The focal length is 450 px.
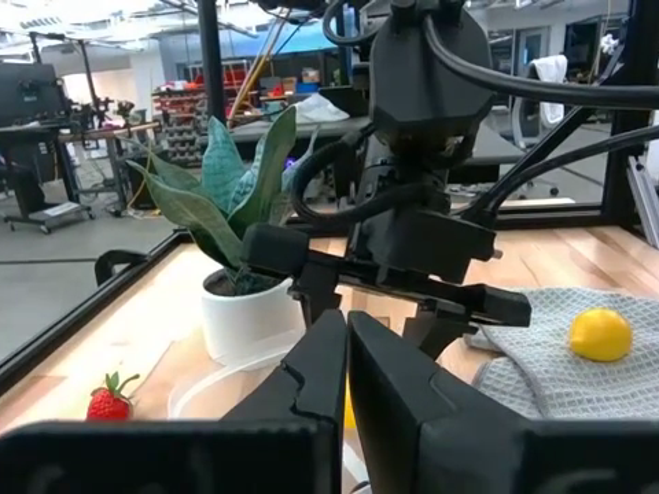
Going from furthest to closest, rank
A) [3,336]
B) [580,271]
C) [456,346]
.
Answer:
[3,336] > [580,271] > [456,346]

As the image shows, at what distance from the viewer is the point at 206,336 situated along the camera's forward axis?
41.7 cm

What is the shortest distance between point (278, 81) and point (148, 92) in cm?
160.5

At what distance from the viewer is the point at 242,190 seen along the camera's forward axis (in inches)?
15.43

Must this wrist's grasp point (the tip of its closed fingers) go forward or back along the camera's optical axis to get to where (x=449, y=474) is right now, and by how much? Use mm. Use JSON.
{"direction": "back", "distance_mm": 61}

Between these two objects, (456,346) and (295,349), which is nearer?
(295,349)

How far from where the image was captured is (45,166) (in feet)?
12.36

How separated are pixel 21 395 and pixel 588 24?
4.91 m

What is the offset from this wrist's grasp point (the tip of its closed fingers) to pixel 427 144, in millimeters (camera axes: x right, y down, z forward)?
(44, -71, 112)

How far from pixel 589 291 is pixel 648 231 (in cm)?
25.5

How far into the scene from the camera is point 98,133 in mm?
3631

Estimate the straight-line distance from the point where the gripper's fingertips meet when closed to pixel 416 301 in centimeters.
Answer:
17.0

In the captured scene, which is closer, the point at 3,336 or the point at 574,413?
the point at 574,413

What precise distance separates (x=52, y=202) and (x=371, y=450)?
452.0cm

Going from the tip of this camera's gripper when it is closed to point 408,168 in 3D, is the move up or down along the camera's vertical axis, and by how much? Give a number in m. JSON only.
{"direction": "up", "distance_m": 0.063}

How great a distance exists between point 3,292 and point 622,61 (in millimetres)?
3027

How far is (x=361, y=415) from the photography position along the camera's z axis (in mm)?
85

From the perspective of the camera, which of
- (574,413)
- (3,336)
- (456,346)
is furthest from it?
(3,336)

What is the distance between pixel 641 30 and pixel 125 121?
4.28 metres

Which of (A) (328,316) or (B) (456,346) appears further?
(B) (456,346)

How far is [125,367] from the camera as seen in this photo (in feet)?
1.34

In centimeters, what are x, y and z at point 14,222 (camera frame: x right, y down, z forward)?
(-283.4, -21.7, 381.4)

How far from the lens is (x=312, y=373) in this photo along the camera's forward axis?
0.07 m

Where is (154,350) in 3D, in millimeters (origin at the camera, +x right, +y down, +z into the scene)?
(-175, 104, 433)

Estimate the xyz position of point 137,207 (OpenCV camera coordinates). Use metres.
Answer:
(-1.696, -0.347, 3.839)

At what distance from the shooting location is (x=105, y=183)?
3.88m

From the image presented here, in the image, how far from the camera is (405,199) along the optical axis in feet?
0.79
